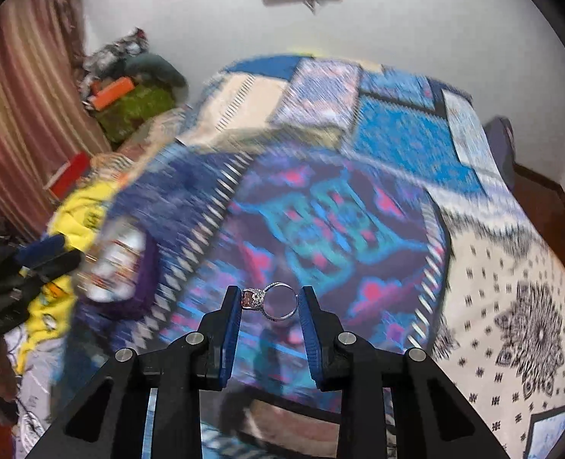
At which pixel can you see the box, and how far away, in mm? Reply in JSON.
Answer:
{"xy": [122, 274], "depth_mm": 171}

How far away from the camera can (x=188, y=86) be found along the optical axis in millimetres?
1386

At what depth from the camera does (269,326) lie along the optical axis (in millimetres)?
164

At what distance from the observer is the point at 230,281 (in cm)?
18.7

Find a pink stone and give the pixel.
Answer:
(251, 299)

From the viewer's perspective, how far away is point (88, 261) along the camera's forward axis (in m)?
0.180

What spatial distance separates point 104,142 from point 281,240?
6.166ft

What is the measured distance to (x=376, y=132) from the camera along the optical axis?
415 mm

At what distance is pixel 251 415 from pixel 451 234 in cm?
21.4

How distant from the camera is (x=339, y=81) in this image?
500mm

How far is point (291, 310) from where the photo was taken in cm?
16.8

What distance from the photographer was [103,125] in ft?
4.002

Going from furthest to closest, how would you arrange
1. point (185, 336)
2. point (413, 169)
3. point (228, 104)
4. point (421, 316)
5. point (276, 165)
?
point (228, 104) → point (413, 169) → point (276, 165) → point (421, 316) → point (185, 336)

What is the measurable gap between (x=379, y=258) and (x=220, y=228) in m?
0.142

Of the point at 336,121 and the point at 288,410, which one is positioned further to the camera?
the point at 336,121

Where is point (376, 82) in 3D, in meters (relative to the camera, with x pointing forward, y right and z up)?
(0.477, 0.243, 0.371)

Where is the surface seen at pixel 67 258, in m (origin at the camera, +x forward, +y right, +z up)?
(0.120, -0.160, -0.020)

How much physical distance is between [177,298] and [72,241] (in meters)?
0.401

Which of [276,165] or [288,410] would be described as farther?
[276,165]
